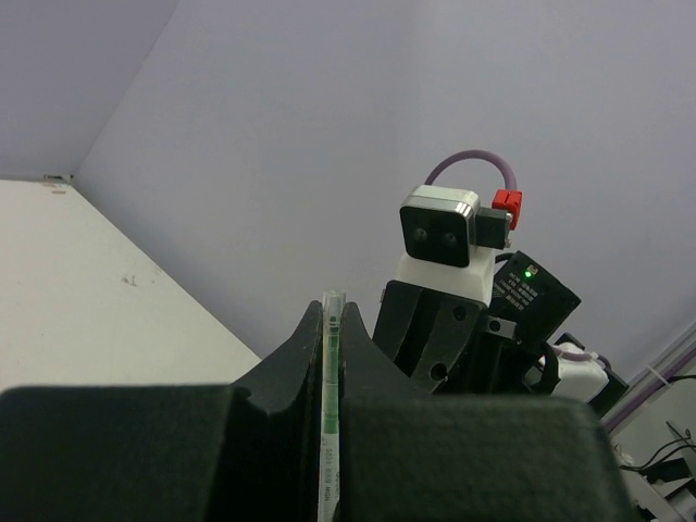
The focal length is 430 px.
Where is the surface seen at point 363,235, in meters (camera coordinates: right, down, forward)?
(0.016, -0.051, 0.751)

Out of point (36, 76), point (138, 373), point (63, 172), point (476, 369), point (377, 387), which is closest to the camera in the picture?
point (377, 387)

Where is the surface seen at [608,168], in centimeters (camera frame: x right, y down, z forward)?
(40.0, -15.2, 66.2)

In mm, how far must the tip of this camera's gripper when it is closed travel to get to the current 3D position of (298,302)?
650

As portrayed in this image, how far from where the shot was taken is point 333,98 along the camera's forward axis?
73.6 centimetres

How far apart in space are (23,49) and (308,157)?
43.7cm

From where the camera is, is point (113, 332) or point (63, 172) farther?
point (63, 172)

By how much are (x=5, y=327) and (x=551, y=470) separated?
59.6cm

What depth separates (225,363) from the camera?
26.92 inches

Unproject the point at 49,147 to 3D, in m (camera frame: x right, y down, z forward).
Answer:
(-0.549, -0.210, 0.753)

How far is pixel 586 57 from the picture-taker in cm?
65.0

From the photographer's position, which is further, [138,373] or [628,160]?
[628,160]

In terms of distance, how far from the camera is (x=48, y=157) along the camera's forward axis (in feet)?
2.519

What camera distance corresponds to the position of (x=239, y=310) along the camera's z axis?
0.809 meters

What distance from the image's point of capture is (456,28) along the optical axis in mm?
684

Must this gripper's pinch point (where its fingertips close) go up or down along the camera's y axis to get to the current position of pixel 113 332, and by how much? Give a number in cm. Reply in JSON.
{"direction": "down", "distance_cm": 6.8}

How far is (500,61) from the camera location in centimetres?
67.7

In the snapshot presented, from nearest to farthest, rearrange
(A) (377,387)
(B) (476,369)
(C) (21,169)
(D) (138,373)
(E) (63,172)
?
(A) (377,387), (B) (476,369), (D) (138,373), (C) (21,169), (E) (63,172)

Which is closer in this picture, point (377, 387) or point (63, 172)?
point (377, 387)

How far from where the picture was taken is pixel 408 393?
7.9 centimetres

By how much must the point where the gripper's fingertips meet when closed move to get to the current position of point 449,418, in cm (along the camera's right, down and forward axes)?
(1.6, -1.1, -11.2)

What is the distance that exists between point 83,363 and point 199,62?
1.854 ft

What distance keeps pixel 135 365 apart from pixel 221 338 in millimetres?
189

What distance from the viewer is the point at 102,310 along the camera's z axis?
59.0 centimetres

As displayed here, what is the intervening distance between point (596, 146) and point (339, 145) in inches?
16.36

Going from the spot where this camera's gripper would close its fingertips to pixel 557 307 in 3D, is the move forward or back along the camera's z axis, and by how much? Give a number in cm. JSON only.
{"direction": "forward", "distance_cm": 13.5}

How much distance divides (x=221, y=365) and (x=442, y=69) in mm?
601
